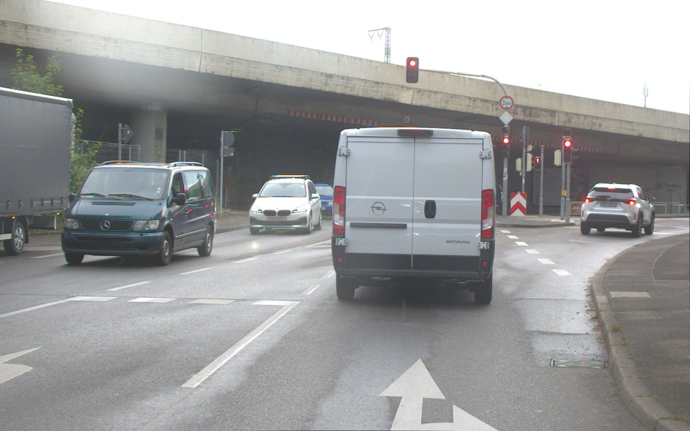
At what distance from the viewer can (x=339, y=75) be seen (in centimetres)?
5431

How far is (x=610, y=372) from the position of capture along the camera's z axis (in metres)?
11.0

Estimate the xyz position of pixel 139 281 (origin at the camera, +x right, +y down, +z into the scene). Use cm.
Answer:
(-310, 106, 1874)

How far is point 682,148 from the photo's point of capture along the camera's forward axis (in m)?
79.3

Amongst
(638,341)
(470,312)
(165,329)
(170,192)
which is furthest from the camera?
(170,192)

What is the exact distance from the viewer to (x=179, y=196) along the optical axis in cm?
2238

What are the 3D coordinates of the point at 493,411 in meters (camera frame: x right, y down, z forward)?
(1.10, 1.45, 8.99)

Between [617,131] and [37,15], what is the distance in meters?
37.1

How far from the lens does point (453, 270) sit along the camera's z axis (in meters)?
15.0

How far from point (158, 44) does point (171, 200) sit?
26.2 m

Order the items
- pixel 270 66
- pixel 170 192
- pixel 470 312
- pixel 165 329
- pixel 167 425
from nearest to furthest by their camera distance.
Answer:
pixel 167 425 → pixel 165 329 → pixel 470 312 → pixel 170 192 → pixel 270 66

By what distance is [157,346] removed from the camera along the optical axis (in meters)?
11.7

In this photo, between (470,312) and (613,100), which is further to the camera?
(613,100)

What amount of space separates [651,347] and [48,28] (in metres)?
36.0

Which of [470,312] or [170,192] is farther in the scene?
[170,192]

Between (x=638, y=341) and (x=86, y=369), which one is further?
(x=638, y=341)

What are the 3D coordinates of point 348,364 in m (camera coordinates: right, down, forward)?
(0.05, 1.34, 10.88)

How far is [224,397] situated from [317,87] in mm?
44876

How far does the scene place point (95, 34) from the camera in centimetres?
4548

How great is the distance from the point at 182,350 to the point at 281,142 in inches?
2540

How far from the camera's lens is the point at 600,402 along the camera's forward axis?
938 cm

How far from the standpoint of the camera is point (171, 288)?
57.7 feet

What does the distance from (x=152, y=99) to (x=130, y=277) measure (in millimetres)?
33573
